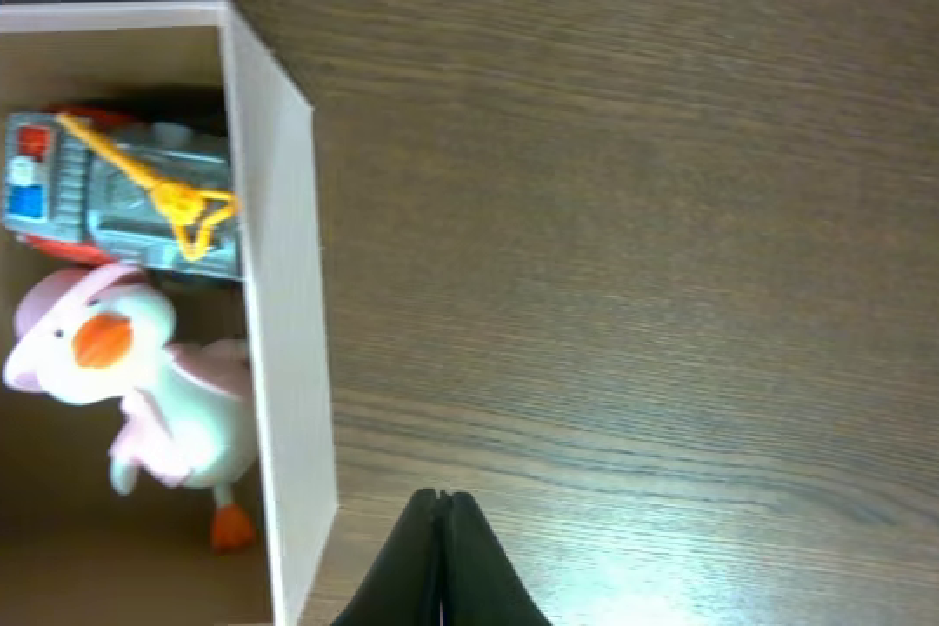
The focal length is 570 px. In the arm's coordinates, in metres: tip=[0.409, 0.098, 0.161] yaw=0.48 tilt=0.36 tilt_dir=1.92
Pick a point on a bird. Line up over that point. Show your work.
Bird: at (139, 392)
Spot straight below the gripper: (429, 359)
Gap right in the image ≈ -0.110 m
Gap up in the image ≈ -0.005 m
Image right, in the arm's axes = (cos(yaw), sin(yaw)) = (cos(0.48), sin(0.48)) = (0.887, 0.462)
Image up, in the arm's axes = (-sin(yaw), cos(yaw)) = (-0.462, 0.887)
Move = gap right × image right + gap up × image up = -0.110 × (0.887, 0.462) + (-0.005) × (-0.462, 0.887) = (-0.095, -0.055) m
Goal = tip + move = (0.409, 0.098) + (-0.095, -0.055) = (0.314, 0.043) m
Distance to move = √((-0.095)² + (-0.055)²) = 0.110 m
Lined up before the move (within 0.02 m)? 0.110 ≥ 0.02, so no
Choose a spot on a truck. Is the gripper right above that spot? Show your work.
Truck: at (122, 193)
Spot straight below the gripper: (429, 359)
Gap right in the image ≈ -0.102 m
Gap up in the image ≈ 0.066 m
Image right, in the arm's axes = (cos(yaw), sin(yaw)) = (cos(0.48), sin(0.48)) = (0.887, 0.462)
Image up, in the arm's axes = (-sin(yaw), cos(yaw)) = (-0.462, 0.887)
Move = gap right × image right + gap up × image up = -0.102 × (0.887, 0.462) + 0.066 × (-0.462, 0.887) = (-0.121, 0.011) m
Goal = tip + move = (0.409, 0.098) + (-0.121, 0.011) = (0.288, 0.109) m
Distance to move = √((-0.121)² + 0.011²) = 0.121 m
Lined up (within 0.02 m)? 0.121 ≥ 0.02, so no
